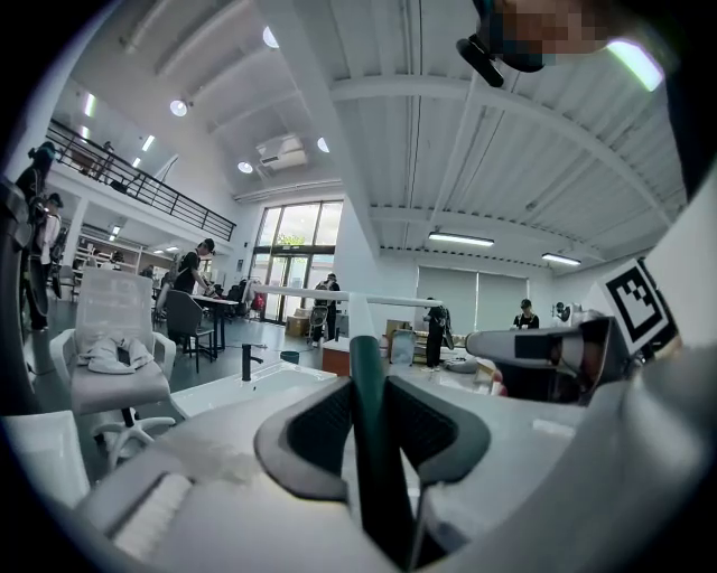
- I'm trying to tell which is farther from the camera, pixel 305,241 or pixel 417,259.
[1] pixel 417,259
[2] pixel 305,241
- 2
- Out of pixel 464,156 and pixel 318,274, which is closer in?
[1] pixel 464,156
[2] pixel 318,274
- 1
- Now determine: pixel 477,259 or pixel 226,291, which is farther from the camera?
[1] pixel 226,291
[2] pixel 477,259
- 1
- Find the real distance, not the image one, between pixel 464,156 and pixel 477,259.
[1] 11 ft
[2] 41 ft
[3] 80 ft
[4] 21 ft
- 1
